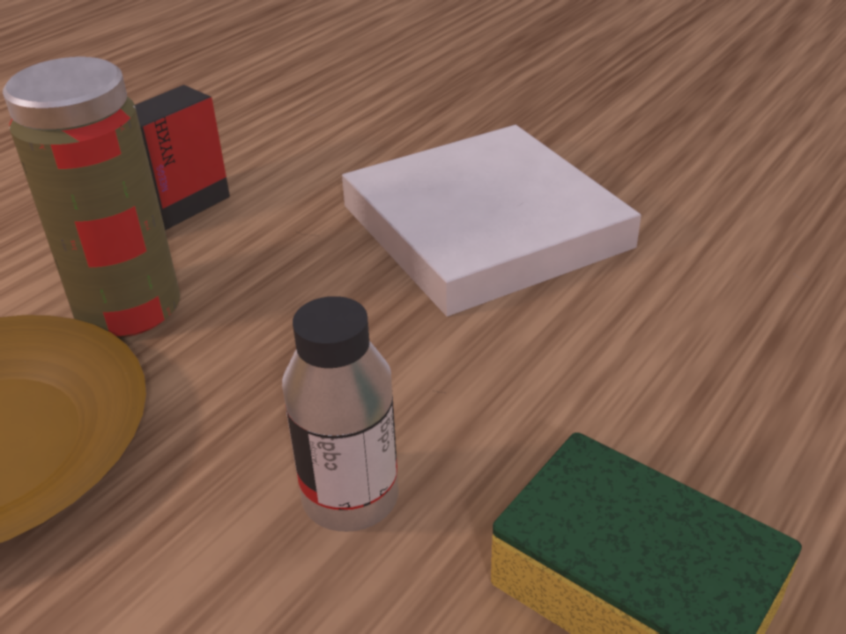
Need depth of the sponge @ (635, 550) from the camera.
About 351 mm.
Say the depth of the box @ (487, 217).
About 563 mm.
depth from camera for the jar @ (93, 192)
About 457 mm.
